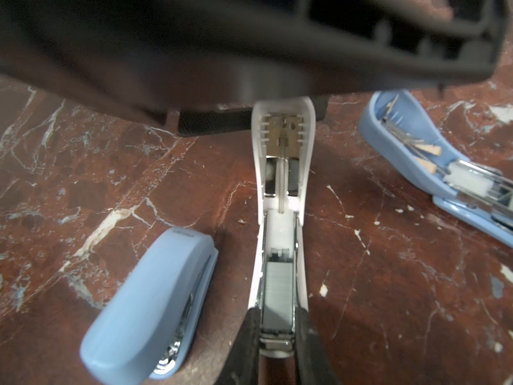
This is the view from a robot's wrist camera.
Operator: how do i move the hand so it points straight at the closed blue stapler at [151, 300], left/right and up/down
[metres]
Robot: left: 0.047 and up: 0.015
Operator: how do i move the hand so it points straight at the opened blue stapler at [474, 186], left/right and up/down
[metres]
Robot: right: 0.099 and up: 0.043
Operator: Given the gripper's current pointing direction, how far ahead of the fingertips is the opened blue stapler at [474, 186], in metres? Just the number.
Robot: 0.033
